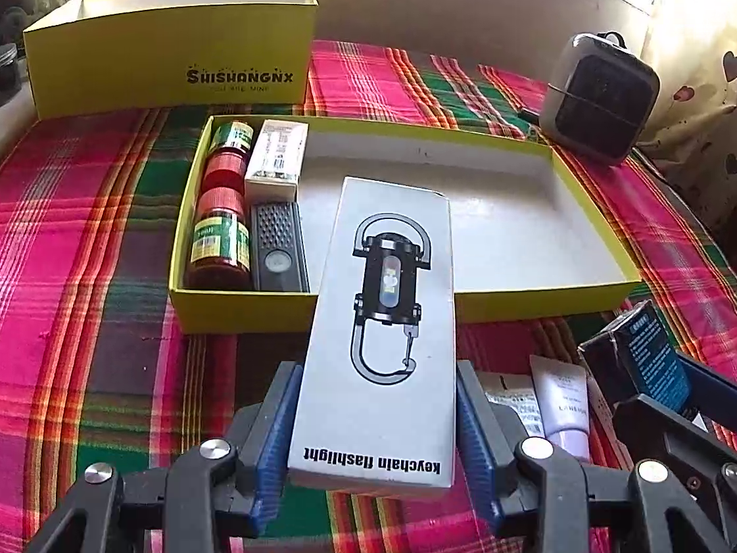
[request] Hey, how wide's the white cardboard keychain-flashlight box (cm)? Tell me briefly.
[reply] About 4.1 cm across.
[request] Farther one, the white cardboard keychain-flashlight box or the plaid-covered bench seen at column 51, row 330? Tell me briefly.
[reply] I think the plaid-covered bench.
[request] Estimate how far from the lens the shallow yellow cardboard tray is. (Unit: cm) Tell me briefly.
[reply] Maybe 22.4 cm.
